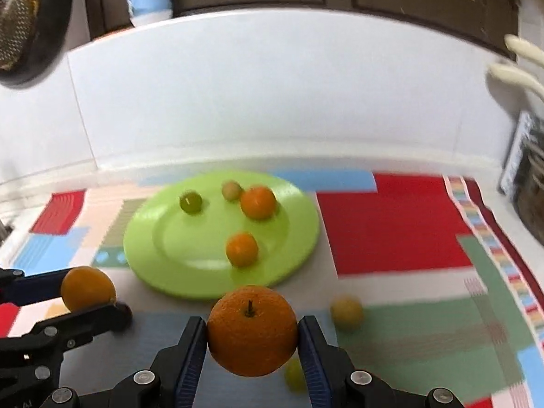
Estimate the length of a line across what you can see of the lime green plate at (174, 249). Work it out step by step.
True size ≈ 21.4 cm
Edge pixels: (125, 256), (317, 210)
Apparent size = √((317 − 125)² + (256 − 210)²) = 197 px
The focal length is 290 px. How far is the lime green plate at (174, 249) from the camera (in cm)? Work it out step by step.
Depth = focal length × true size / apparent size = 290 × 21.4 / 197 = 31.5 cm
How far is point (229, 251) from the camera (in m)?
0.264
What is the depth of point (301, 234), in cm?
28.8
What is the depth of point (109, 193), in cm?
39.3
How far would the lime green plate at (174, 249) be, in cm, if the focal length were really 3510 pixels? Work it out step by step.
Depth = focal length × true size / apparent size = 3510 × 21.4 / 197 = 381.3 cm
